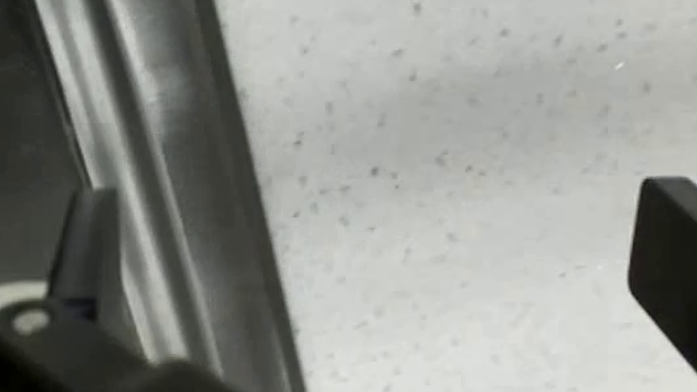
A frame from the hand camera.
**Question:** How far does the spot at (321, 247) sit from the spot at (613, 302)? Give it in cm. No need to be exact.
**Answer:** About 11 cm.

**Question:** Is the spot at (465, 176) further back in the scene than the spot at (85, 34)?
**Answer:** Yes.

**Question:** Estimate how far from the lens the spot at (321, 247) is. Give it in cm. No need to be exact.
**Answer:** About 33 cm.

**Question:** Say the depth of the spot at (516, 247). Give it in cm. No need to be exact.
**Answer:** About 35 cm.

